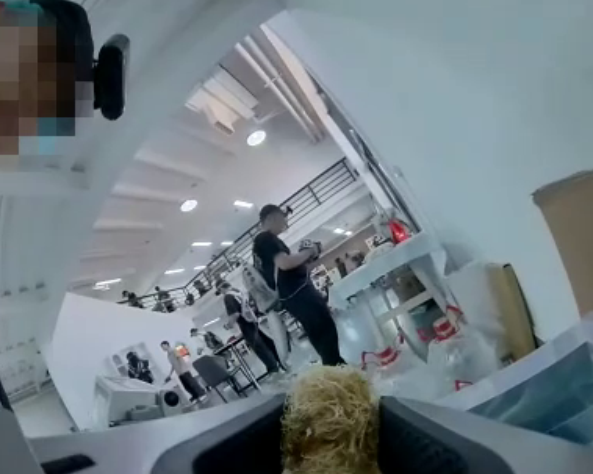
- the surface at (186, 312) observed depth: 573.9 centimetres
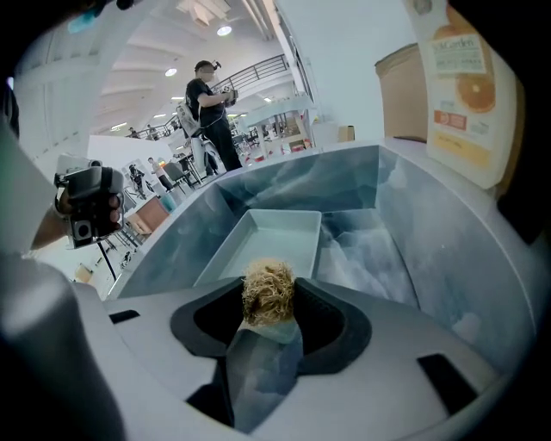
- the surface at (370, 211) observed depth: 23.5 centimetres
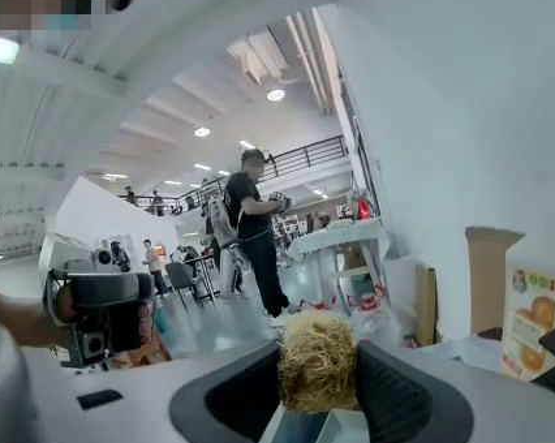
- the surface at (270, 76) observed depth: 455.2 centimetres
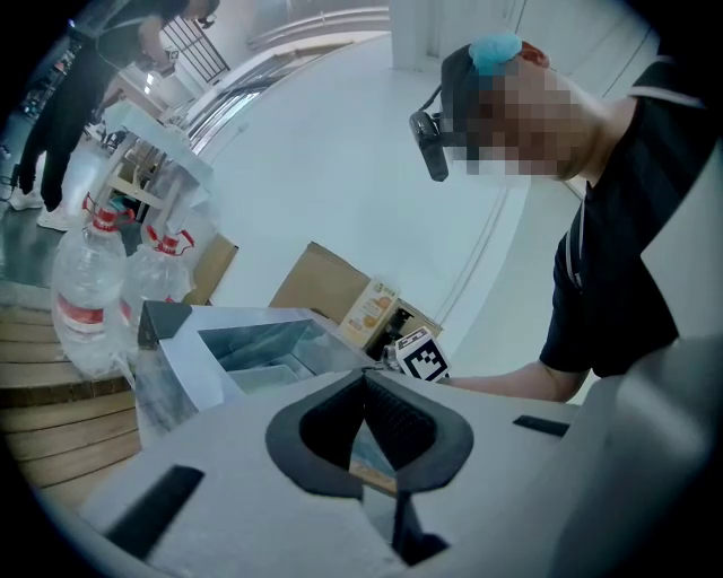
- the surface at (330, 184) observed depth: 71.5 centimetres
